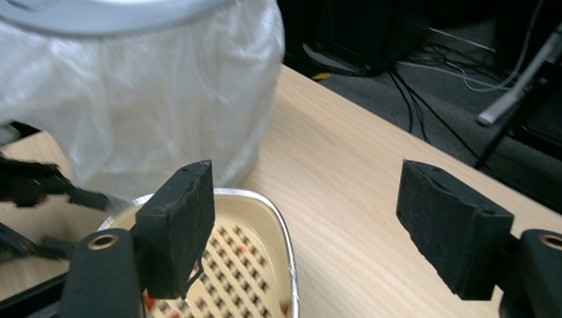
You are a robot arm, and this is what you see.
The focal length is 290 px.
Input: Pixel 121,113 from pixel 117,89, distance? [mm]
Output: 23 millimetres
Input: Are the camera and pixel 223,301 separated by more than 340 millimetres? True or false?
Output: False
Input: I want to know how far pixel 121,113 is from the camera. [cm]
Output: 21.3 centimetres
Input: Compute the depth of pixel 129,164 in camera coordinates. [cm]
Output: 25.4 centimetres
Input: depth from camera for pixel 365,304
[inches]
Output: 11.8 inches
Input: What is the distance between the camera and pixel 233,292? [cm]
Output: 20.7 centimetres
